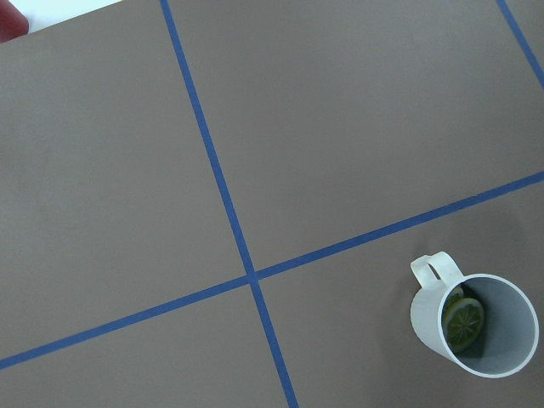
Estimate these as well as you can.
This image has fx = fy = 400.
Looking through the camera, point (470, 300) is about 0.396 m away.
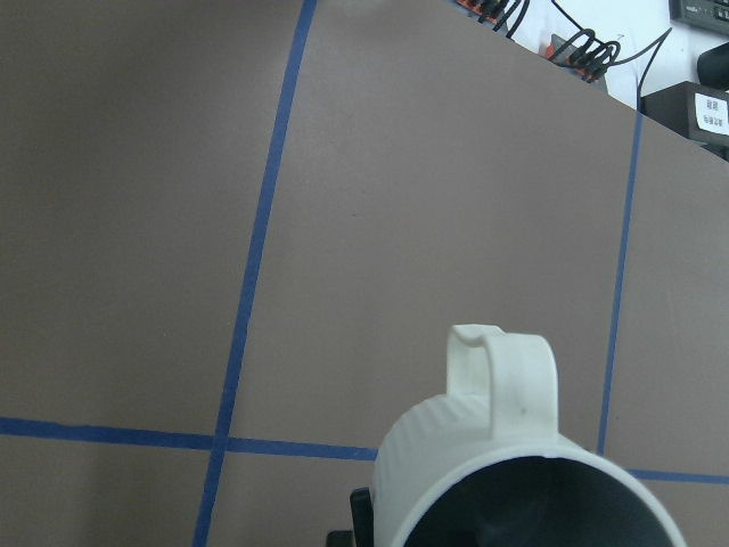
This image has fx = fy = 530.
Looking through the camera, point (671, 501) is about 0.599 m away.
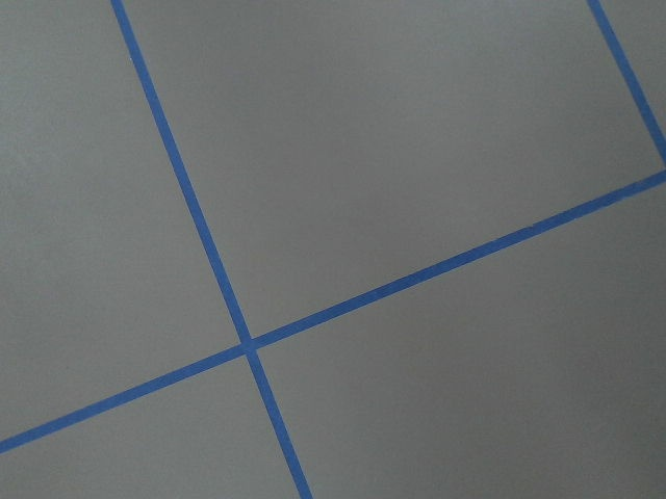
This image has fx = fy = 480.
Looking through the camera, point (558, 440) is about 0.408 m away.
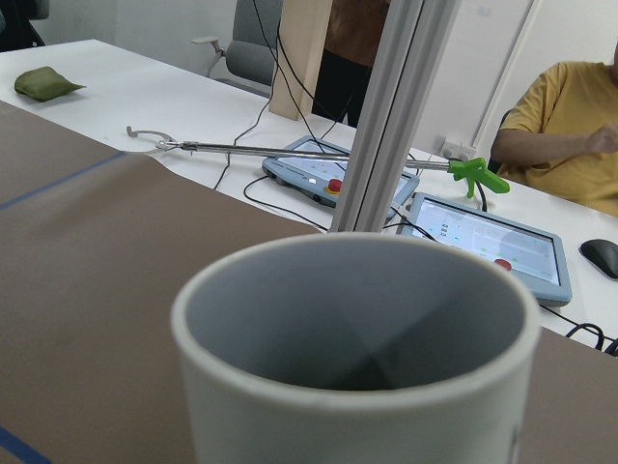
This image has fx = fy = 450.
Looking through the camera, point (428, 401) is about 0.079 m away.
